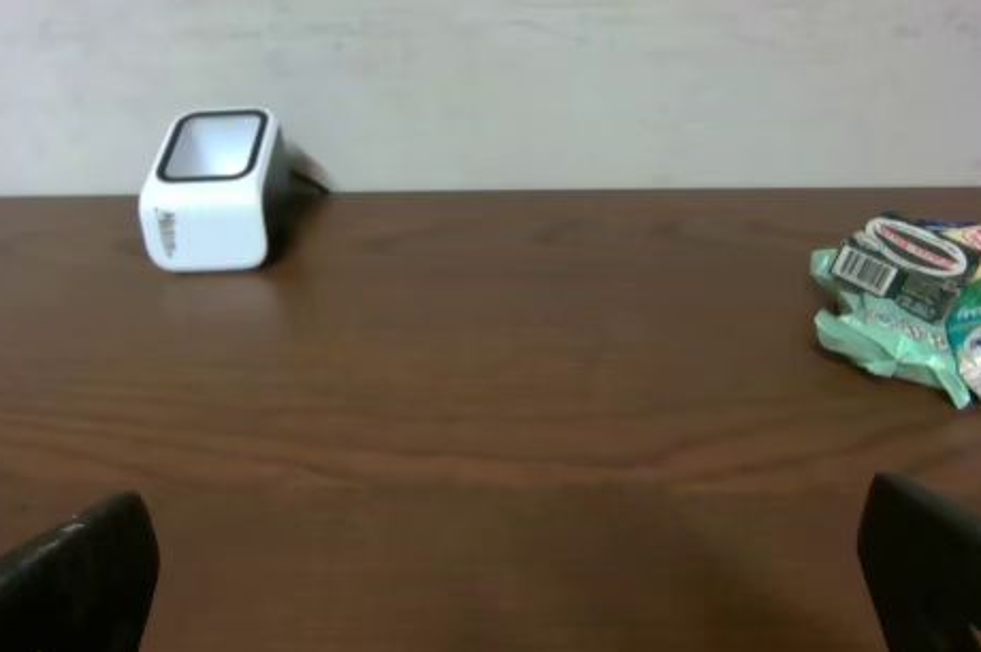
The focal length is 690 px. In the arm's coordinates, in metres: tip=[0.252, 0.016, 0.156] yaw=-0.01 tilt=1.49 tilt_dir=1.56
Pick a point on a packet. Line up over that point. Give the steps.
Packet: pixel (890, 341)
Spot straight below the gripper: below the image
Error right in the image: about 0.207 m
Error up in the image: about 0.245 m
Image right, in the arm's axes = (cos(yaw), sin(yaw)) = (cos(-0.01), sin(-0.01)) = (1.000, -0.010)
Image up, in the arm's axes = (-sin(yaw), cos(yaw)) = (0.010, 1.000)
Move = error right * image right + error up * image up = 0.207 * (1.000, -0.010) + 0.245 * (0.010, 1.000) = (0.209, 0.243) m
New position = tip + move = (0.252, 0.016) + (0.209, 0.243) = (0.461, 0.259) m
Distance to move = sqrt(0.209^2 + 0.243^2) = 0.321 m
Lined up already (within 0.02 m)? 0.321 >= 0.02, so no
